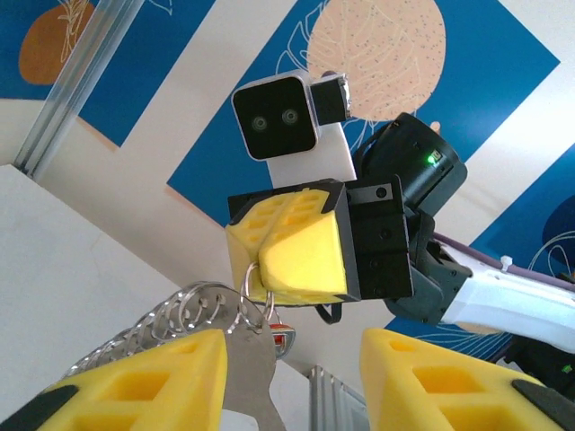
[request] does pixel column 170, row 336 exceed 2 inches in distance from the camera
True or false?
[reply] true
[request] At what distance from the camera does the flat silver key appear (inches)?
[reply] roughly 5 inches
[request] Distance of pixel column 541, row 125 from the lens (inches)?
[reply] roughly 25 inches
